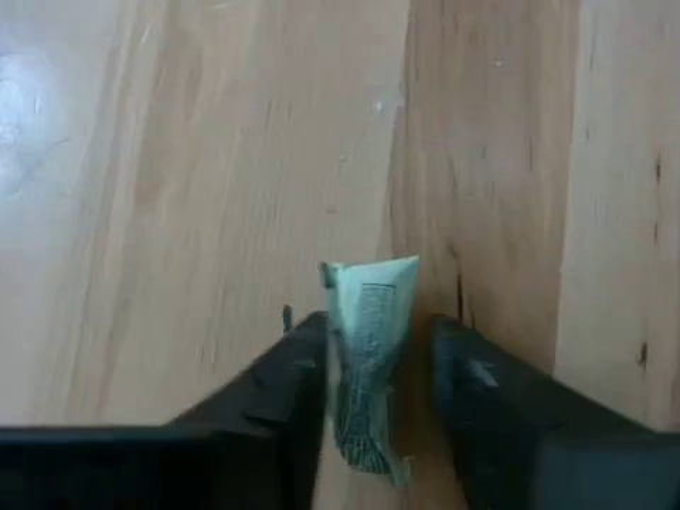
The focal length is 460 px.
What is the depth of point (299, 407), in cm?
7.0
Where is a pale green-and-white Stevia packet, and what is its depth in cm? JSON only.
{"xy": [370, 288], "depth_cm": 9.6}
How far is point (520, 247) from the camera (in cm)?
11.3
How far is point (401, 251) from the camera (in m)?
0.117
